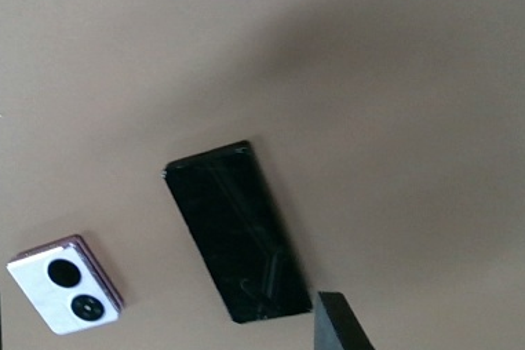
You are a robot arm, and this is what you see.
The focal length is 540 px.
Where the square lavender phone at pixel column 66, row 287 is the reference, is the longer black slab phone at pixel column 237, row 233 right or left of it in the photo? right
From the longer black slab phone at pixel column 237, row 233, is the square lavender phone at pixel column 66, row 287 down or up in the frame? down
